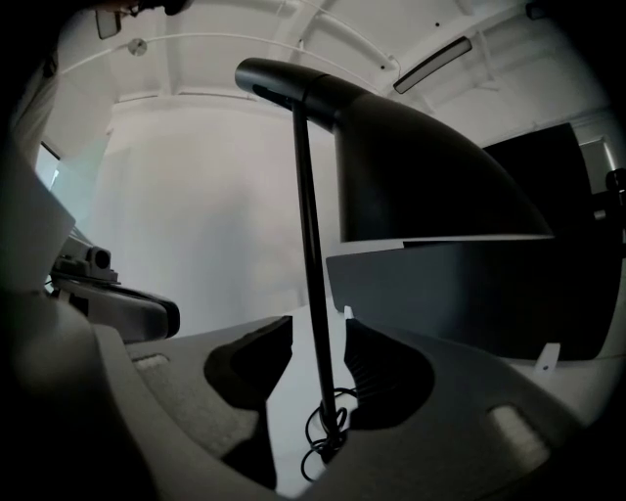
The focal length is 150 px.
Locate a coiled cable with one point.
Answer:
(323, 440)

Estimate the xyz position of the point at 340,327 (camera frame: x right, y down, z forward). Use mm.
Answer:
(99, 297, 502)

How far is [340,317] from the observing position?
583 mm

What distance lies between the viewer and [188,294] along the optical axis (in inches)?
40.82

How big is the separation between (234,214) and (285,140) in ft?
4.204

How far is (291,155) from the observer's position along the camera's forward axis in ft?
5.783

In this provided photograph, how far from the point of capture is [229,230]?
129.3cm

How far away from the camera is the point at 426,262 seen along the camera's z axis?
0.889 ft

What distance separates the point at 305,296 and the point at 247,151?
1.804 m

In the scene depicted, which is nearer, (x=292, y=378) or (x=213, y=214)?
(x=292, y=378)

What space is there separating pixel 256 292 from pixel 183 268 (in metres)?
0.709

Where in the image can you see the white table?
(293,401)

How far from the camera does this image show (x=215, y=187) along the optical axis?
1.284m

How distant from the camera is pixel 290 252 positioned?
5.018ft

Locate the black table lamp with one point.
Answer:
(411, 166)

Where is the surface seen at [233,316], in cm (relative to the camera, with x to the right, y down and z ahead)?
(-73.6, 63.5, 118.0)

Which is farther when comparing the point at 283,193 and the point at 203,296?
the point at 283,193

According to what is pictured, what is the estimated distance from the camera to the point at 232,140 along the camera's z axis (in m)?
1.424

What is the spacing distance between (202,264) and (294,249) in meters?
0.906

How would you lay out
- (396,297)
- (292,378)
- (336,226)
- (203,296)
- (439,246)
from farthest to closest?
(336,226) > (203,296) > (396,297) > (292,378) > (439,246)
